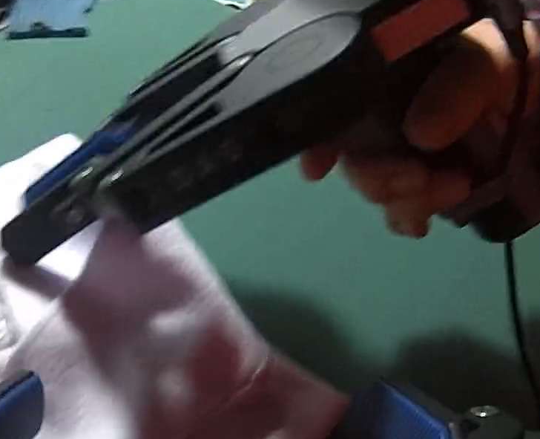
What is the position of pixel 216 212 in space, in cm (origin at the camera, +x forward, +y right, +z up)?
(31.8, -3.0, 0.4)

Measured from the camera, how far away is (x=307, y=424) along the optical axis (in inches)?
8.71

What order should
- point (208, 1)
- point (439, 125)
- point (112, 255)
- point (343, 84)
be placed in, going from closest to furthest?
point (343, 84) → point (439, 125) → point (112, 255) → point (208, 1)

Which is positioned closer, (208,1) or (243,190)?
(243,190)

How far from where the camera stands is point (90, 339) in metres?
0.194

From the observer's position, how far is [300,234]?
12.80 inches

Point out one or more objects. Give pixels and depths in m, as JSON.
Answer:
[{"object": "white shirt", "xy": [122, 316], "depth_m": 0.201}]

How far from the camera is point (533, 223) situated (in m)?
0.228

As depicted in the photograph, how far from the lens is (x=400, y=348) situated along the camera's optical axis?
28.5cm

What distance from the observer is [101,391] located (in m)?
0.188

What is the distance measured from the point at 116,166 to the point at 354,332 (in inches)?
6.46

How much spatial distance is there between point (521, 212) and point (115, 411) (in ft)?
0.603

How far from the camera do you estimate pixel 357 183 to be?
20.9 centimetres

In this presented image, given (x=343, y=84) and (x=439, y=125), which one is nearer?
(x=343, y=84)

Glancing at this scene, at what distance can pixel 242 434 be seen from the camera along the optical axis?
0.690 feet

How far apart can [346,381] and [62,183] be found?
161mm

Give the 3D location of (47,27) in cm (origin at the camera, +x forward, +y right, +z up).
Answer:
(41.1, -17.9, 16.1)

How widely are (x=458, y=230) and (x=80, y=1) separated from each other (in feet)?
1.223
